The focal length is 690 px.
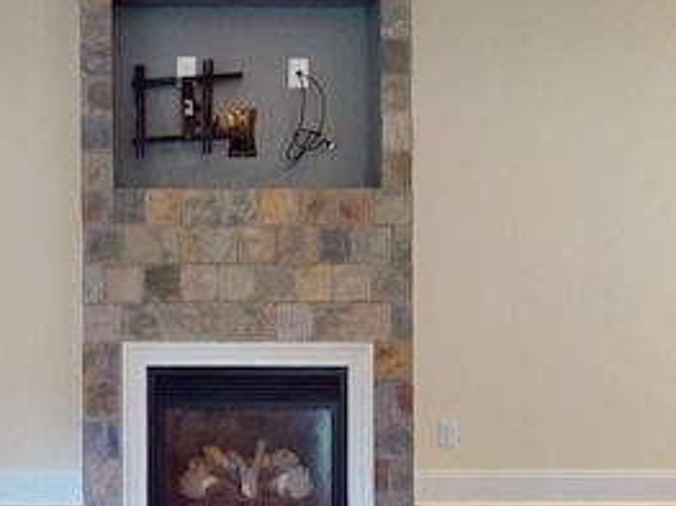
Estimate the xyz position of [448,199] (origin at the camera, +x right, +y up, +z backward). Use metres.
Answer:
(0.49, 0.26, -3.52)

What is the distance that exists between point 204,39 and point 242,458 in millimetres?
1815

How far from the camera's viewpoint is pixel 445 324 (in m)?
3.53

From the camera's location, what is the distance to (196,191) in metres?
2.76

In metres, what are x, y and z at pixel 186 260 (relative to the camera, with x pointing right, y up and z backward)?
(-0.62, -0.03, -2.75)

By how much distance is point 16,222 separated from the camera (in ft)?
10.1

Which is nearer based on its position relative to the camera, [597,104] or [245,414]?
[245,414]

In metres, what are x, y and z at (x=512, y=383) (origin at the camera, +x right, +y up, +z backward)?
(0.80, -0.63, -3.60)

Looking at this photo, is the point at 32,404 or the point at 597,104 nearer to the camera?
the point at 32,404

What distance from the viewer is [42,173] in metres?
3.11

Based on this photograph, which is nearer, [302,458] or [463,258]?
[302,458]

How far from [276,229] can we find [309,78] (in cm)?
73

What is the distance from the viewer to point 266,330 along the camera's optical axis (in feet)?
9.25

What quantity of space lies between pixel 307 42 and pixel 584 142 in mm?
1466

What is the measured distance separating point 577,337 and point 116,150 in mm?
2370

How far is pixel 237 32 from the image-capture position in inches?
119

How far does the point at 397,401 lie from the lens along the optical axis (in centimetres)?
292

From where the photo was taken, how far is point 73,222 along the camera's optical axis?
3.14 meters

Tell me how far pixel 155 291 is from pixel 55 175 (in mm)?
897

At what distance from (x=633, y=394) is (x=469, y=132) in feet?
4.90

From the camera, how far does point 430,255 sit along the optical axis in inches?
138
